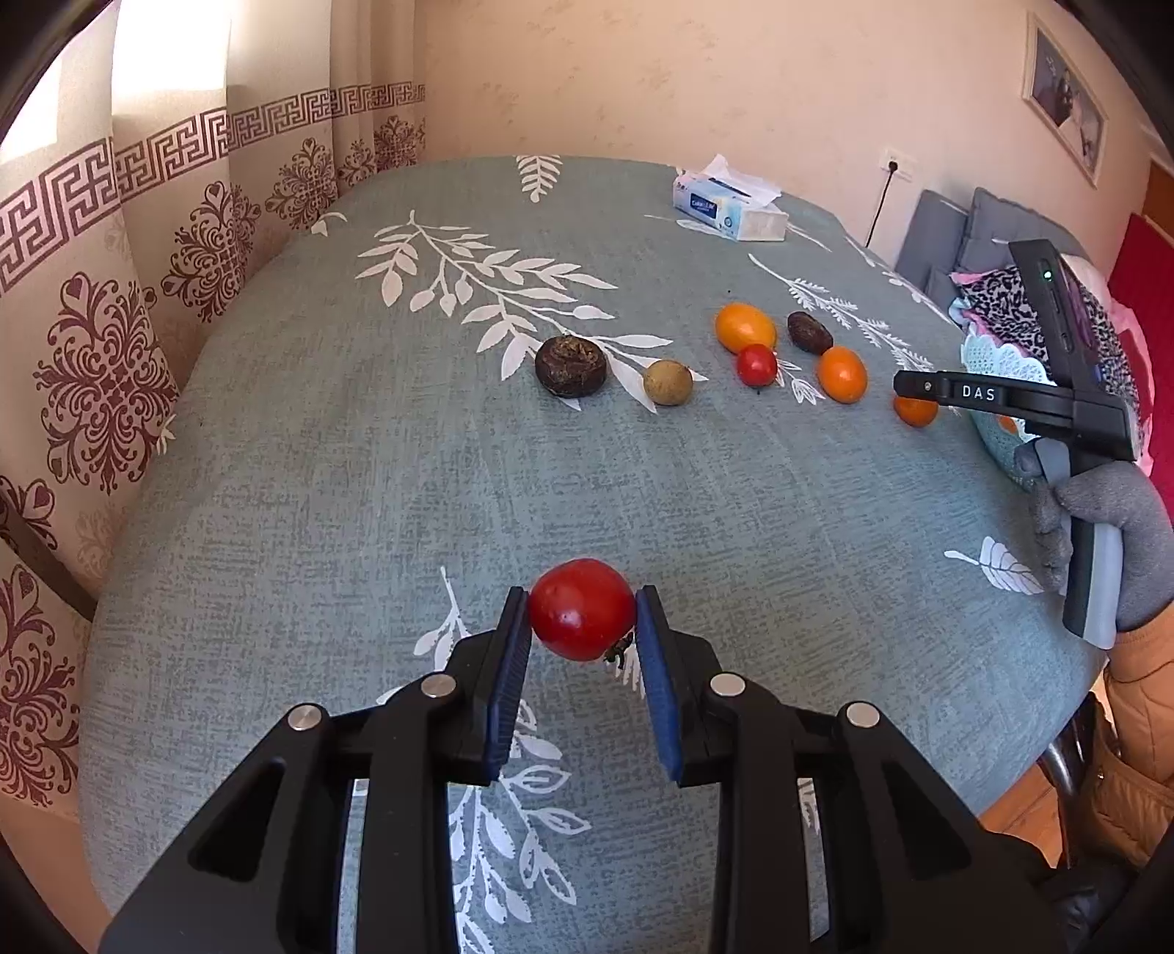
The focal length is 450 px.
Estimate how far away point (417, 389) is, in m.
0.237
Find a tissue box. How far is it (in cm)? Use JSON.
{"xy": [715, 203], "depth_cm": 44.4}
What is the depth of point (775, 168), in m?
1.066
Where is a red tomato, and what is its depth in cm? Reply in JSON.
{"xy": [580, 604], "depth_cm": 11.2}
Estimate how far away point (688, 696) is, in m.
0.075
